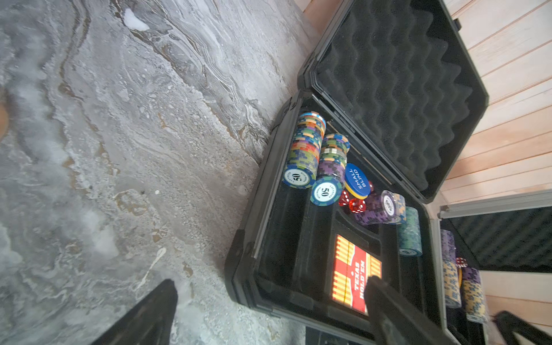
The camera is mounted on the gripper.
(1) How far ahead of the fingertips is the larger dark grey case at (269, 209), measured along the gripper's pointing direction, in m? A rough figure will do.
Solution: 0.06
